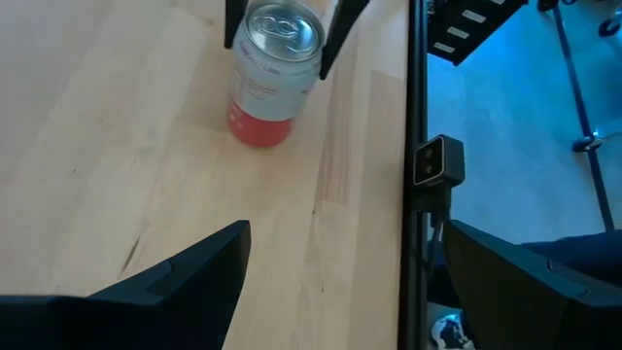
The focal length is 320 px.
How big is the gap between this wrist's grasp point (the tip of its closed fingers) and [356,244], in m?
0.197

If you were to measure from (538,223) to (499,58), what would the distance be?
1.014 m

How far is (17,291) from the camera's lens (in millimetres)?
213

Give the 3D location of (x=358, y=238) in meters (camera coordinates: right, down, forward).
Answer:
(0.043, 0.058, 0.302)

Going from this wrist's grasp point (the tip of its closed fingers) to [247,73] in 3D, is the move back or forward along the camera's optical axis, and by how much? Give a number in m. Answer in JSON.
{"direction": "forward", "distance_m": 0.116}

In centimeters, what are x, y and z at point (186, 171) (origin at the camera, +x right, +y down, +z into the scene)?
(-11.2, -0.6, 27.5)

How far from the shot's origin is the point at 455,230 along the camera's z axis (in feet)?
0.316

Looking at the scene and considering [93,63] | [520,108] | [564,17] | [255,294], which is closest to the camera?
[255,294]

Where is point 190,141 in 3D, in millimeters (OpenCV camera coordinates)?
(-112, -34, 285)

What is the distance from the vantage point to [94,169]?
25.4 centimetres

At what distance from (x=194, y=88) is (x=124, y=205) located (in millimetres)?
127

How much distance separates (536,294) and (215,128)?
28.0 centimetres

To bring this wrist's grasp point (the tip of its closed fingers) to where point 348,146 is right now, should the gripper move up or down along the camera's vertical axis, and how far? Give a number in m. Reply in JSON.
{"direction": "up", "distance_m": 0.053}

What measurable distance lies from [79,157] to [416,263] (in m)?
0.314

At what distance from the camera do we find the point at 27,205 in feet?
0.760

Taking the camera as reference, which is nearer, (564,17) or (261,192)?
(261,192)

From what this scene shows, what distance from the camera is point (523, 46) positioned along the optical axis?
2.031m

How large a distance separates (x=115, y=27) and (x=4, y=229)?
0.202 metres

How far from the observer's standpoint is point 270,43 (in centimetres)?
20.7

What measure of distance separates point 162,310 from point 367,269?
257 millimetres

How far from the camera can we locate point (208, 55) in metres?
0.323

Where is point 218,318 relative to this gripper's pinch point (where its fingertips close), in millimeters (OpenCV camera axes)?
(-35, 17, -29)

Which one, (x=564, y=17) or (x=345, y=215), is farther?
(x=564, y=17)

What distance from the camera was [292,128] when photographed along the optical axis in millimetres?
321

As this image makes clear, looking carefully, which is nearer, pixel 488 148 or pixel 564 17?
pixel 488 148

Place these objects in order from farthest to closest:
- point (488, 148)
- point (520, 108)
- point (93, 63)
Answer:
point (520, 108)
point (488, 148)
point (93, 63)

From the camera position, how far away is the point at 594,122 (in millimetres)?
1976
